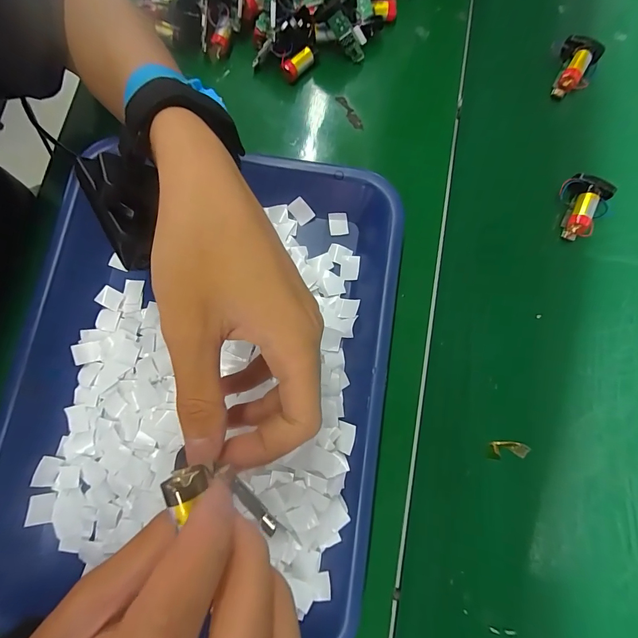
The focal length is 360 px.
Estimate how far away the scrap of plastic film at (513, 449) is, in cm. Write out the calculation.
Edge pixels: (488, 450), (531, 449)
Physical size ~ 3.2 cm
Size in pixels = sqrt((531 - 488)**2 + (450 - 449)**2) = 43 px
Depth = focal length * physical size / size in pixels = 360 * 3.2 / 43 = 26.8 cm
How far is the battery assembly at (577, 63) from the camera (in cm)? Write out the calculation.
Edge pixels: (589, 37), (556, 100)
Physical size ~ 6.3 cm
Size in pixels = sqrt((589 - 556)**2 + (100 - 37)**2) = 71 px
Depth = focal length * physical size / size in pixels = 360 * 6.3 / 71 = 31.9 cm
